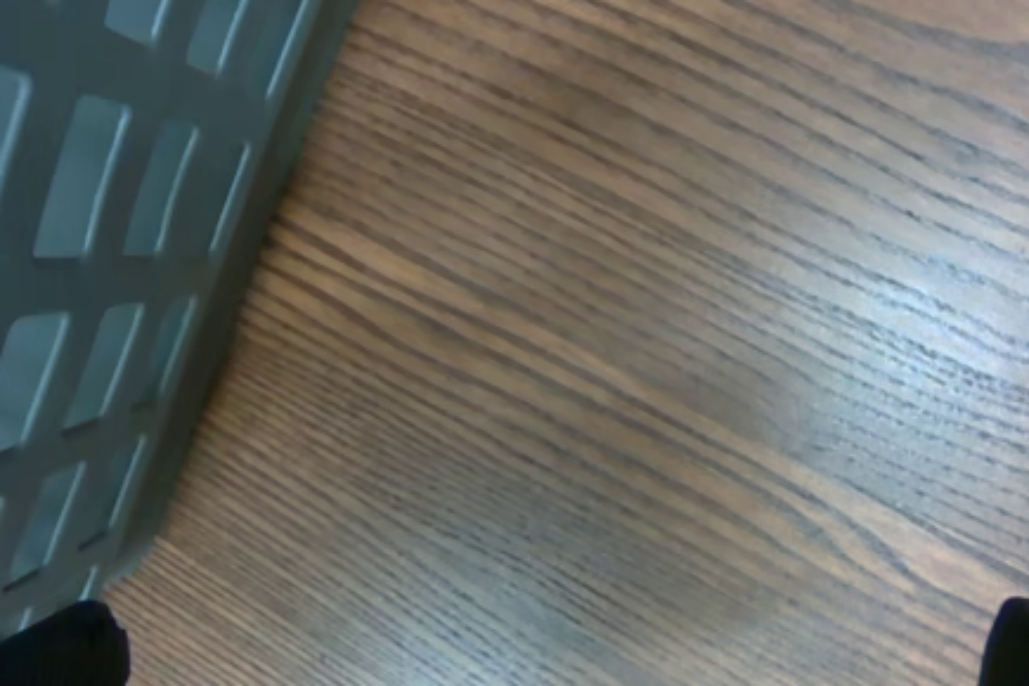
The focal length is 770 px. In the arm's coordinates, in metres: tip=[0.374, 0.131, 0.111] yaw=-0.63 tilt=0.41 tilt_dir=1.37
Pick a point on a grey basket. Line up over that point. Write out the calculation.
Grey basket: at (43, 100)
Going straight down, the gripper lands at: (606, 463)
Error right in the picture: about -0.084 m
Error up in the picture: about 0.074 m
Picture right, in the arm's axes = (cos(yaw), sin(yaw)) = (cos(-0.63), sin(-0.63)) = (0.808, -0.589)
Picture up, in the arm's axes = (-sin(yaw), cos(yaw)) = (0.589, 0.808)
Move = error right * picture right + error up * picture up = -0.084 * (0.808, -0.589) + 0.074 * (0.589, 0.808) = (-0.024, 0.109) m
New position = tip + move = (0.374, 0.131) + (-0.024, 0.109) = (0.350, 0.240) m
Distance to move = sqrt((-0.024)^2 + 0.109^2) = 0.112 m
Lined up already (within 0.02 m)? 0.112 >= 0.02, so no
